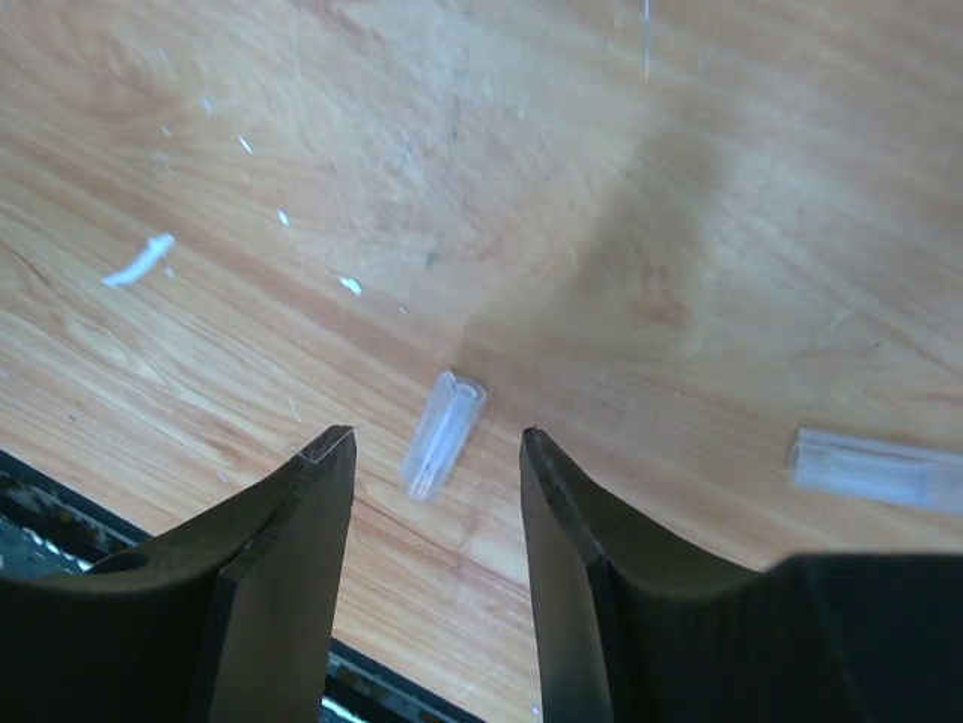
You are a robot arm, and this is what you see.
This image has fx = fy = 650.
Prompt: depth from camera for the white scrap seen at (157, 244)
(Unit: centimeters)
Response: Approximately 19 centimetres.

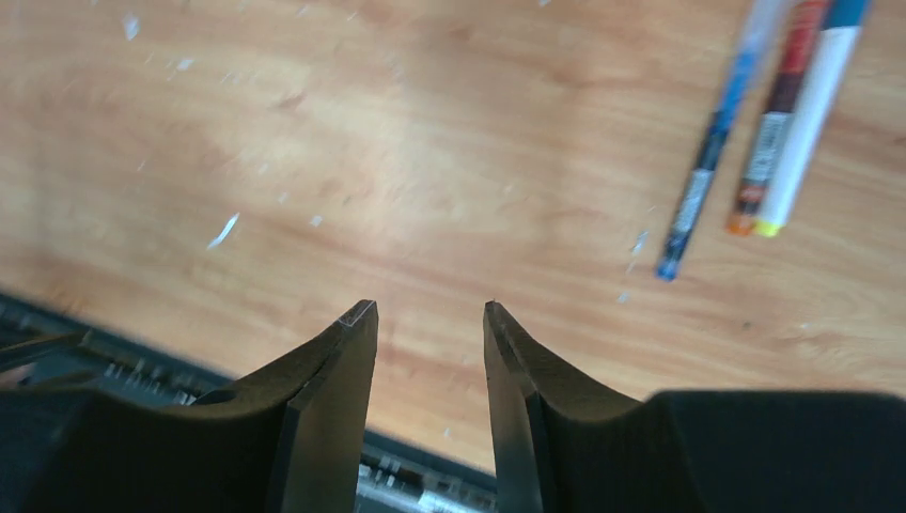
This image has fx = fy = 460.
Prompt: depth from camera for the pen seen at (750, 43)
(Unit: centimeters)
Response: Approximately 20 centimetres.

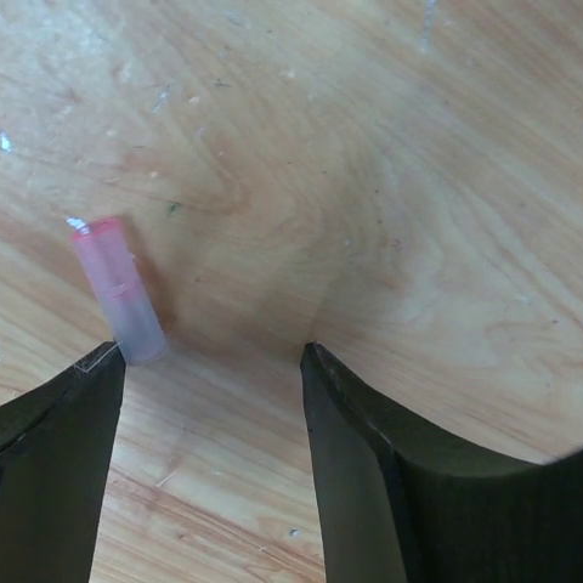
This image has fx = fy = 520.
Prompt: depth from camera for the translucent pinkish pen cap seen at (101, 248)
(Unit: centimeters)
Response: Approximately 14 centimetres.

